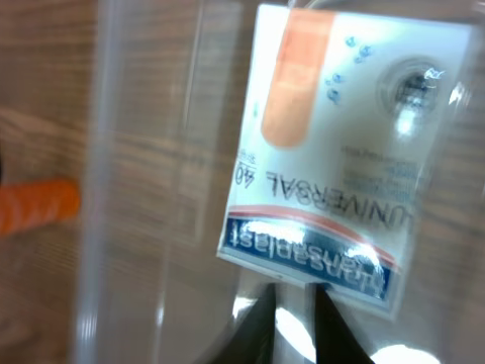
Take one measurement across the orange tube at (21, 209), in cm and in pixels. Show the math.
True size ≈ 2.6 cm
Endpoints: (18, 185), (25, 229)
Apparent size = √((25 − 18)² + (229 − 185)²) = 45 px
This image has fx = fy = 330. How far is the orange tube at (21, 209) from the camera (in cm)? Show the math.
Depth = focal length × true size / apparent size = 330 × 2.6 / 45 = 19.1 cm
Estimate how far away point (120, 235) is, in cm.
21.2
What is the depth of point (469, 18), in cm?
14.4
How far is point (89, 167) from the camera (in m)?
0.212
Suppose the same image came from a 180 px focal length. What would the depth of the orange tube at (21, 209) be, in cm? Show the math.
Depth = focal length × true size / apparent size = 180 × 2.6 / 45 = 10.4 cm
